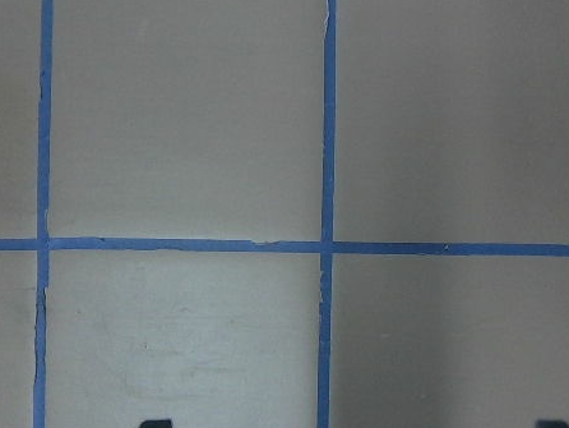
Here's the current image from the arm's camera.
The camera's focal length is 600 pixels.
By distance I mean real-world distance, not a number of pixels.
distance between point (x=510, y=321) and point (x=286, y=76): 27.9 centimeters.
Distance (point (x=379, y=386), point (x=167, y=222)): 22.6 centimeters.
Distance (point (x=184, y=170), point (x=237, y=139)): 5.1 centimeters.
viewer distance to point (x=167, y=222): 50.2 centimeters.
